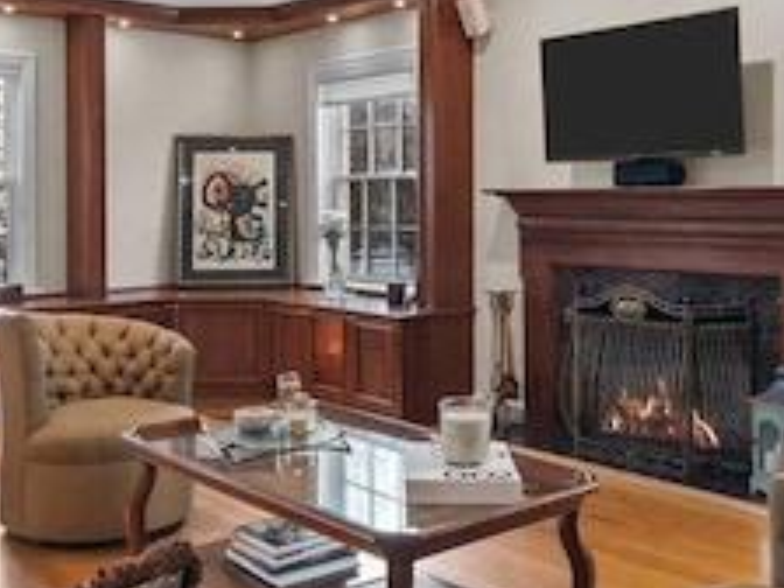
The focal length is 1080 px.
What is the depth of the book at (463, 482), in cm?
276.4
